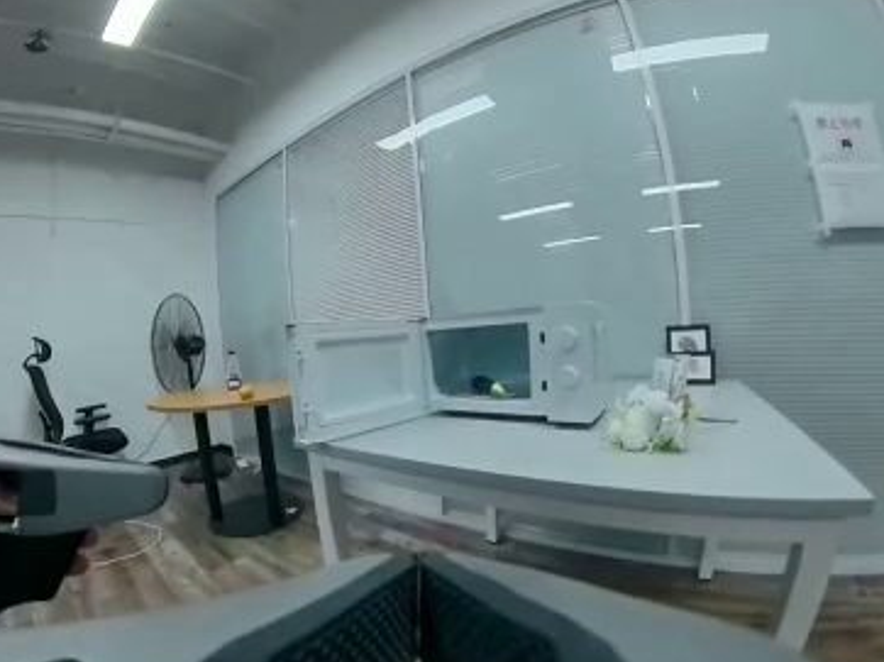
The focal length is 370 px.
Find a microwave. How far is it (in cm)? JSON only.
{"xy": [533, 362], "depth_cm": 77.2}
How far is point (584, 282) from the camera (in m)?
1.311
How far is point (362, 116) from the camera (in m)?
1.826
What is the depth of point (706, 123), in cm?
95.8
